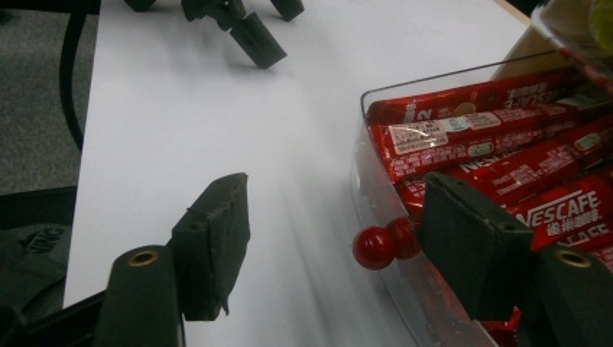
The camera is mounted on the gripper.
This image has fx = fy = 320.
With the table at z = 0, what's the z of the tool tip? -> The fingertips are 6.2 cm off the table.
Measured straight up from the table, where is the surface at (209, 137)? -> Measured up from the table, the surface at (209, 137) is at 0.0 cm.
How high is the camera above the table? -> The lens's height over the table is 15.1 cm.
